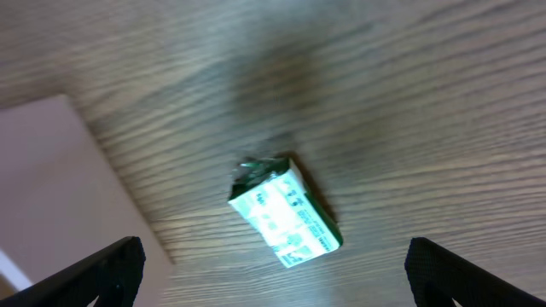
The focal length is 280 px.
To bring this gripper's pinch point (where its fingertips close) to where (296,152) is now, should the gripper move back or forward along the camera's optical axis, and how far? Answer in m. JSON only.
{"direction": "forward", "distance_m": 0.131}

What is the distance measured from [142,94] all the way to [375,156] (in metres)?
0.190

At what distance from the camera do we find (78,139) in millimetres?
208

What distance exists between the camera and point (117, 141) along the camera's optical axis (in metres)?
0.228

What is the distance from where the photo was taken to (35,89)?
21.2cm

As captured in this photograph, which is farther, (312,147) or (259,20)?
(312,147)

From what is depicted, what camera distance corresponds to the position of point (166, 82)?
207 millimetres

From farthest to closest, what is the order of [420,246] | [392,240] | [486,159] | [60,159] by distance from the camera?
[392,240]
[486,159]
[60,159]
[420,246]

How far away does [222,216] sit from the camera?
25.4cm

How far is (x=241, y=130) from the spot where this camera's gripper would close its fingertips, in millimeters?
138

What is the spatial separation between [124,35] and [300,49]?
0.411 feet

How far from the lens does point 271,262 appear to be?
274mm

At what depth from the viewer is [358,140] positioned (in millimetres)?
220

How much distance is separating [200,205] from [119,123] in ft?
0.316

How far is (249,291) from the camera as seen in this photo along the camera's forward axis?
0.954ft

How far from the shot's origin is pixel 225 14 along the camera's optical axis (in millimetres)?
187

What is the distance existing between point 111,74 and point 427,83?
0.234m

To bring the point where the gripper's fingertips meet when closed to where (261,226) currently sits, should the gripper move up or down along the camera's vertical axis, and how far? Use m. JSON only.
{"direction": "down", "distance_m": 0.024}

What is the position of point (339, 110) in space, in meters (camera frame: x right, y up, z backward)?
(0.053, 0.032, -0.211)

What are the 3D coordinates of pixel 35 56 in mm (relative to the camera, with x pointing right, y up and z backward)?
(-174, 71, -202)

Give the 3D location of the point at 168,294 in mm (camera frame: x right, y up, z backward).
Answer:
(-110, -154, -297)

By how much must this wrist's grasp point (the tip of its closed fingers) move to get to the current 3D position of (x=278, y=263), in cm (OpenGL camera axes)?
(0.8, -7.5, -17.9)

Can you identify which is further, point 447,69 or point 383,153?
point 383,153

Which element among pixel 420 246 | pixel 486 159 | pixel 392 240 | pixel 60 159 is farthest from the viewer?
pixel 392 240

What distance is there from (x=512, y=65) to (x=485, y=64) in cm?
1.9

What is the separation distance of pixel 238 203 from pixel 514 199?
0.772ft

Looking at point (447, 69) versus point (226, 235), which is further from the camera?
point (226, 235)
